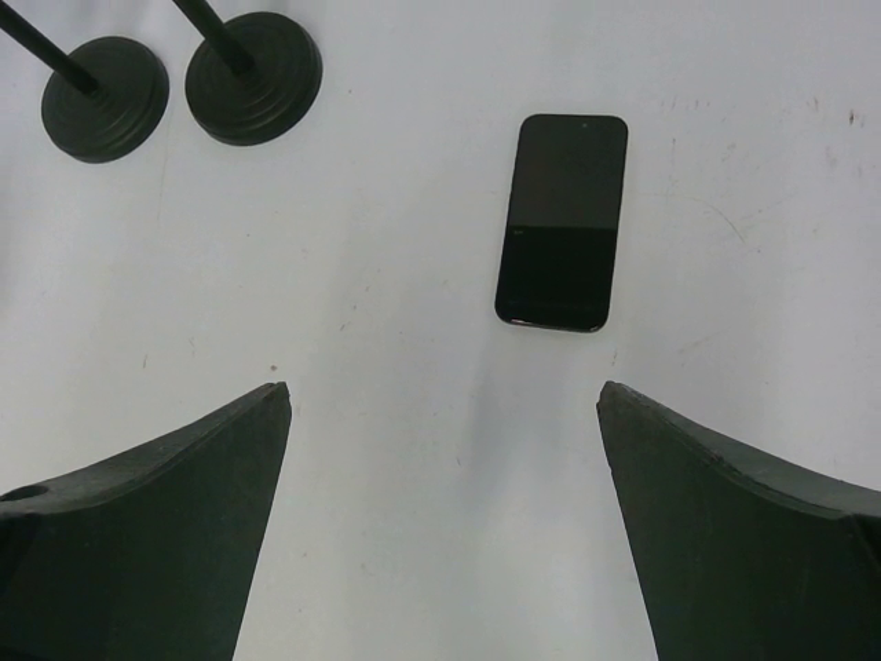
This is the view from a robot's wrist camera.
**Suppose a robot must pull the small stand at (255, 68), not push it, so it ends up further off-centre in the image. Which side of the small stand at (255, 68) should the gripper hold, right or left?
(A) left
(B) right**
(A) left

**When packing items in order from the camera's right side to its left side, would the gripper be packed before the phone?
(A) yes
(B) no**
(B) no

